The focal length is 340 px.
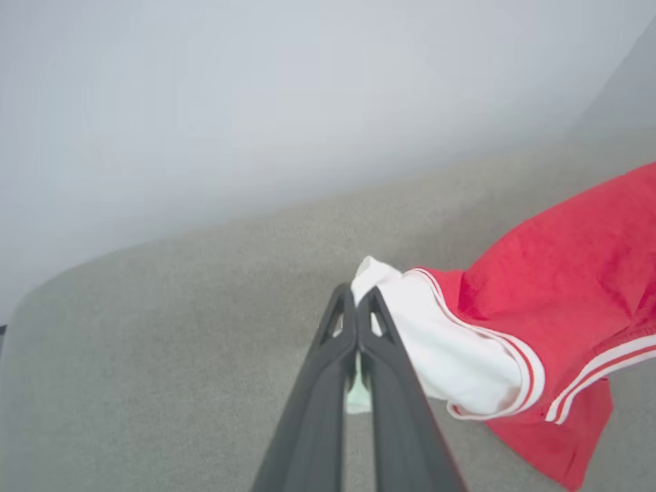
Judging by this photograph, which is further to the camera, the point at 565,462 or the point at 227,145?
the point at 227,145

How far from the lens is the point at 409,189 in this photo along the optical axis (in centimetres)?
41.6

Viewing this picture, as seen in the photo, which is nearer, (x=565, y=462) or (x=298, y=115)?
(x=565, y=462)

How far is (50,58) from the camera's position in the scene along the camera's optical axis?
309mm

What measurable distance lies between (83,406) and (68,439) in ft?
0.09

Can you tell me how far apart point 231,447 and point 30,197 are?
0.40 meters

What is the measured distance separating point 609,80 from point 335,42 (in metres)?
0.52

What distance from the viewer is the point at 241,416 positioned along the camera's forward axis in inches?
12.18

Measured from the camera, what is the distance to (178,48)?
329 mm

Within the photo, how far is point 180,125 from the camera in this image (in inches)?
16.07

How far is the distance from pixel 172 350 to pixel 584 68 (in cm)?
70.2

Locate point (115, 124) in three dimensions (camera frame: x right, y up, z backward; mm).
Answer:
(-236, 136, -386)

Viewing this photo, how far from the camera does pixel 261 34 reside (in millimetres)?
336

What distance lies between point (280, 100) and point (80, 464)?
0.42m

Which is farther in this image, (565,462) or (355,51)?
(355,51)

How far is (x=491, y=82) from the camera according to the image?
465mm

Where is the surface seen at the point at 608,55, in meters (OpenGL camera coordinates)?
(0.449, 0.306, -0.470)

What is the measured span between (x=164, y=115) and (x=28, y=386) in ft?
1.01

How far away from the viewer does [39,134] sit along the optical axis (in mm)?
374

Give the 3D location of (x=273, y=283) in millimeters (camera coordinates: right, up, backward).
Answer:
(-57, -39, -368)

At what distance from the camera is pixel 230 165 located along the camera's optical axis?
19.18 inches
